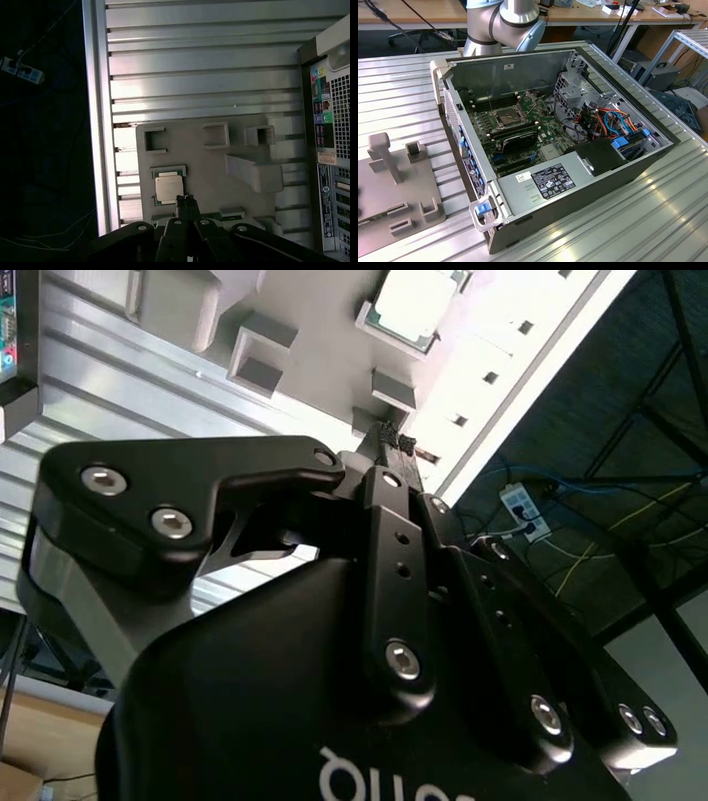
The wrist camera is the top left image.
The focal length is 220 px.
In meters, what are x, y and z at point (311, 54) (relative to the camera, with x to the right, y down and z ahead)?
(0.207, -0.120, 0.321)

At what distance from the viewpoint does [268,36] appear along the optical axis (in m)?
0.363

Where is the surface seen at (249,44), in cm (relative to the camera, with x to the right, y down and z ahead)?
(12.7, -15.3, 36.2)

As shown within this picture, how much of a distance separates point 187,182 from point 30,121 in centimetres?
115.1

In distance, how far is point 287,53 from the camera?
0.363 meters

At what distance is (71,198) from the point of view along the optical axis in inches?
46.29

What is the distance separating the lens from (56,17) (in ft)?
3.863

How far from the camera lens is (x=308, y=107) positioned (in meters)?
0.347

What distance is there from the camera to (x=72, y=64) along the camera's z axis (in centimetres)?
118.2

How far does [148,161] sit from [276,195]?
222 mm

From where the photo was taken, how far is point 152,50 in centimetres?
36.1

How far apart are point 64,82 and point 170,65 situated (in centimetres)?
102.7

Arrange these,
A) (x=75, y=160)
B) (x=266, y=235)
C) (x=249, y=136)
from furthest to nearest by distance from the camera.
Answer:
(x=75, y=160)
(x=249, y=136)
(x=266, y=235)

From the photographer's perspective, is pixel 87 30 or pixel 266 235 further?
pixel 87 30

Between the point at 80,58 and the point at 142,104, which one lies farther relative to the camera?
the point at 80,58

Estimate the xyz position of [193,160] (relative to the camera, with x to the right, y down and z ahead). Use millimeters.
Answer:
(33, 41, 354)

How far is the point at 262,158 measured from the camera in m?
0.358

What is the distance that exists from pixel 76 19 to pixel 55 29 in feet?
0.401

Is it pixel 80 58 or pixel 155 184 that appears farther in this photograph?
pixel 80 58

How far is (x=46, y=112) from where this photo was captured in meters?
1.170

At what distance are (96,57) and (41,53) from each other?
1.060 meters

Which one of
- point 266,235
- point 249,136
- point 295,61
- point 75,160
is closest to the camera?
point 266,235

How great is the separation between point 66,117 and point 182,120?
1.019 metres
